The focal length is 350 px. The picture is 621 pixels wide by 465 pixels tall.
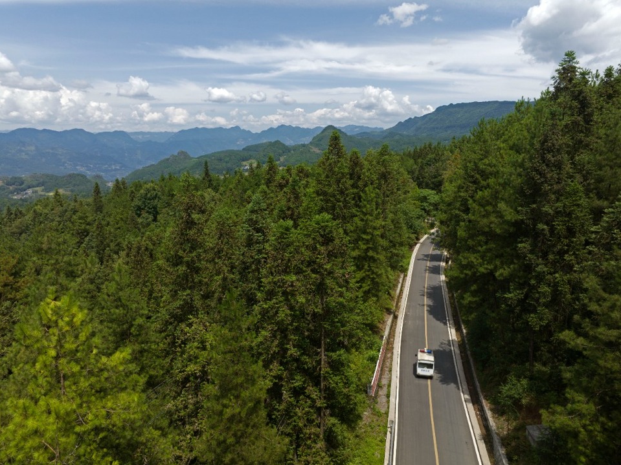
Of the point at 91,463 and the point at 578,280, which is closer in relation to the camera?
the point at 91,463

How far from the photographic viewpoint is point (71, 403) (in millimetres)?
9588

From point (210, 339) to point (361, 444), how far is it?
1159cm

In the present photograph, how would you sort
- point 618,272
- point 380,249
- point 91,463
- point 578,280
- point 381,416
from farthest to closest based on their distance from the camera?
point 380,249
point 381,416
point 578,280
point 618,272
point 91,463

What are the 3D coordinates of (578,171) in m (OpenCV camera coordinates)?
(16.87, -3.83, 22.03)

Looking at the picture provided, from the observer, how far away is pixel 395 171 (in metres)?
57.8

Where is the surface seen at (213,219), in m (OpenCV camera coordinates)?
(-6.91, -0.92, 24.87)

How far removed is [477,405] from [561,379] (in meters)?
6.56

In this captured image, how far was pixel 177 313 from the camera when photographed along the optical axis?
67.4ft

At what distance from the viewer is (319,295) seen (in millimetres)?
18251

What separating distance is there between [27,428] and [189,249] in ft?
41.2

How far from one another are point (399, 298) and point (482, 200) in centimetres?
1793

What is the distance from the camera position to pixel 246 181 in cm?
7311

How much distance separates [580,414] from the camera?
1430 centimetres

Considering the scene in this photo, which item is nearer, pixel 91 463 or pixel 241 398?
pixel 91 463

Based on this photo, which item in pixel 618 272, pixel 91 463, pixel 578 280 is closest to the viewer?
pixel 91 463

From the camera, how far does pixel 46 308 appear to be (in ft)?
33.4

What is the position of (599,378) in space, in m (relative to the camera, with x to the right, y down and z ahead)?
(11.47, 5.78, 13.90)

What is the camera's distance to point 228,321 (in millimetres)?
16981

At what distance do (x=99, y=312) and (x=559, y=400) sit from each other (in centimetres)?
2769

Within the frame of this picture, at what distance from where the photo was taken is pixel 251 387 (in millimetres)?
15686

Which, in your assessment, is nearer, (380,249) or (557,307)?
(557,307)

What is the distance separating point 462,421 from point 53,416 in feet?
74.9
